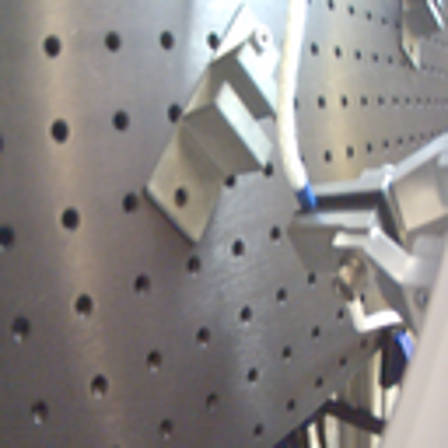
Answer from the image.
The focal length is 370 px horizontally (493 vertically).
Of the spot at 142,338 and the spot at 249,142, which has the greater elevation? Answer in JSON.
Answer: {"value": "spot at 249,142"}
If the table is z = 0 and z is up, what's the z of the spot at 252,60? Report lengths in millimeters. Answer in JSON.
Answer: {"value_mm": 28}
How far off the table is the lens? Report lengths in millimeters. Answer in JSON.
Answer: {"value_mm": 134}
